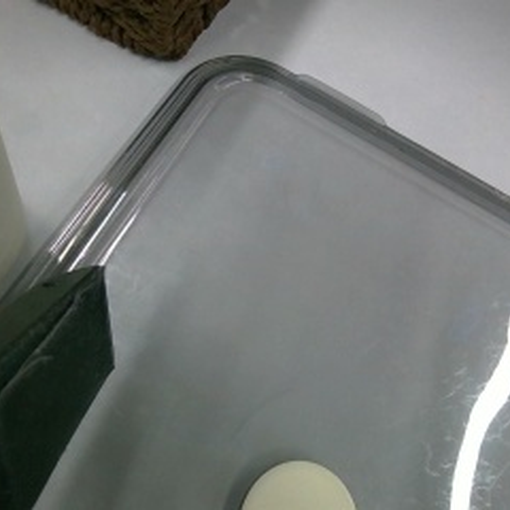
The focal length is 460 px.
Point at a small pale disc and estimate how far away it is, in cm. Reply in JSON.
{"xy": [298, 489], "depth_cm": 13.1}
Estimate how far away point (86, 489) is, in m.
0.121
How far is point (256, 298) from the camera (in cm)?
15.4
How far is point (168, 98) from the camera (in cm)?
17.4
